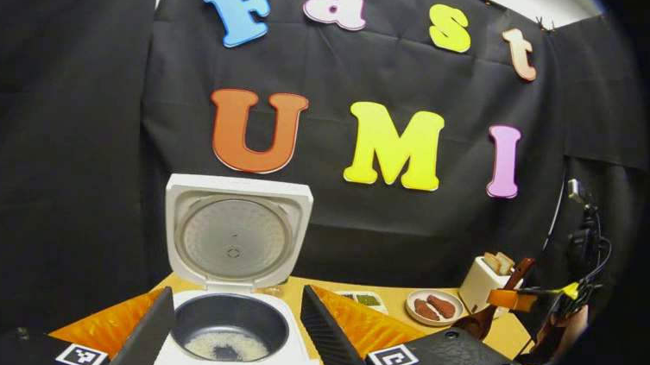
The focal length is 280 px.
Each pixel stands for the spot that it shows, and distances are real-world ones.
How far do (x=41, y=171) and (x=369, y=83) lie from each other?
0.997 meters

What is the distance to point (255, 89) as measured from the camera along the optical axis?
80.8 centimetres

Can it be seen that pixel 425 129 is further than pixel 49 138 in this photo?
Yes

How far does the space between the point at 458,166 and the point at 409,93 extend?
12.63 inches

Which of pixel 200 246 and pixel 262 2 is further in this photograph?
pixel 262 2

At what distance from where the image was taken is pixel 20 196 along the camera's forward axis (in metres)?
0.344

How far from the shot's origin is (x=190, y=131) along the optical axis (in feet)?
2.604

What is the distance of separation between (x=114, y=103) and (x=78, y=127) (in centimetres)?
15.5

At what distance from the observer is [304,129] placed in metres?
0.835

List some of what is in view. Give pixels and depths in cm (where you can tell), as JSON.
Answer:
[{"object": "spoon", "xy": [489, 311]}, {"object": "cooker", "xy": [234, 355], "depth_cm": 38.2}]

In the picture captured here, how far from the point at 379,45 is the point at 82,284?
129.1 centimetres

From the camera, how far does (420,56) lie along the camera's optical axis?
818 mm

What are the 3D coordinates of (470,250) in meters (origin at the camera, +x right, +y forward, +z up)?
(0.571, 0.925, -0.287)

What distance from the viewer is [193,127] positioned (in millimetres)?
795

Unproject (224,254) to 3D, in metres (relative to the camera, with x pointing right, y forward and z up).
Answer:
(-0.162, 0.427, -0.141)

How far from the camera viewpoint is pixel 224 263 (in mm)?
434

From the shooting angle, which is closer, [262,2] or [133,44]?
[133,44]

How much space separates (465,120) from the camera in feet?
2.822
